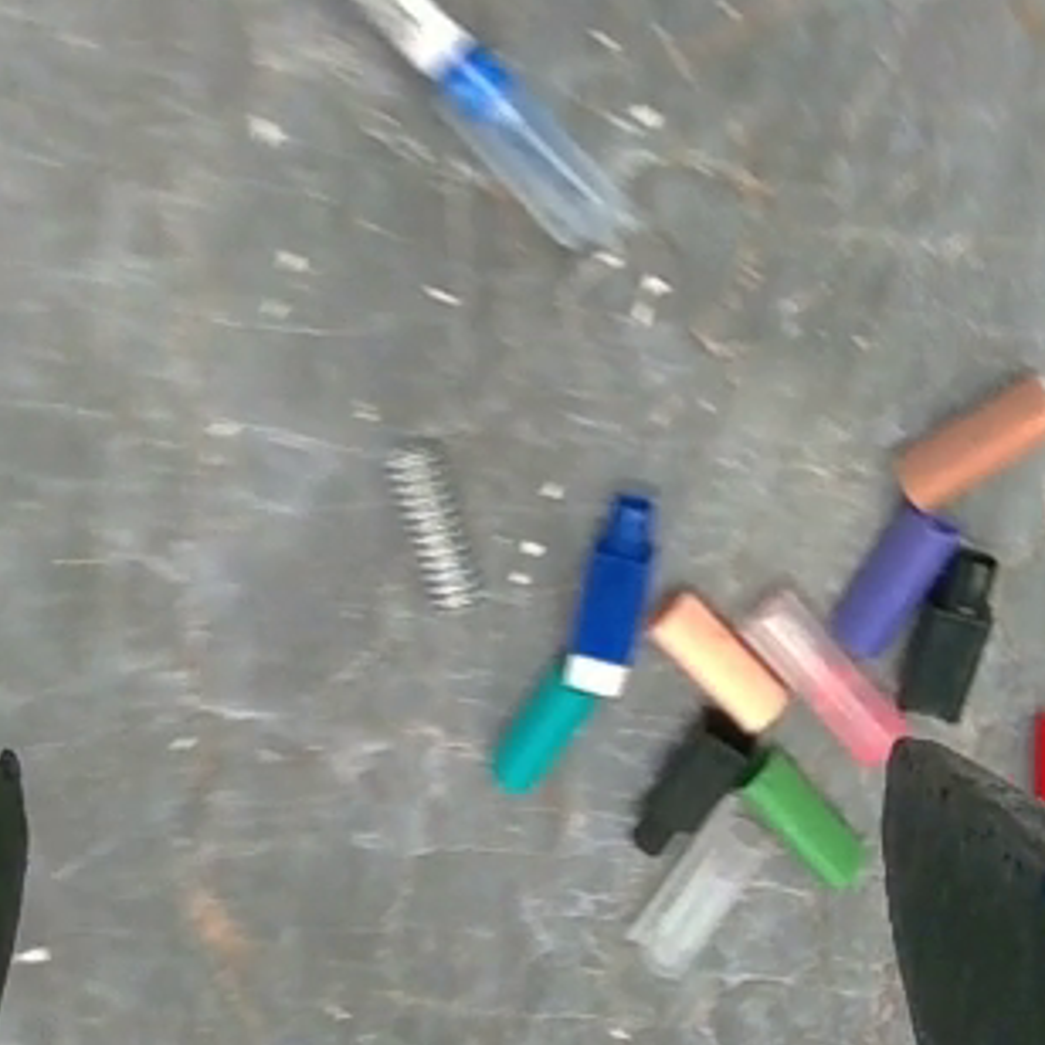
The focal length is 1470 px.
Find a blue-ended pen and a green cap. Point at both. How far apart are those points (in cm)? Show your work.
Blue-ended pen: at (490, 106), depth ≈ 27.3 cm
Green cap: at (788, 802), depth ≈ 30.4 cm
Difference in the image plane ≈ 14.8 cm
Depth difference = 30.4 - 27.3 = 3.1 cm
Distance = √(difference in the image plane² + depth difference²) = √(14.8² + 3.1²) = 15.1 cm
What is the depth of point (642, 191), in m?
0.279
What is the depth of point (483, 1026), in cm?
35.7
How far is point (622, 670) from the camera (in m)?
0.303
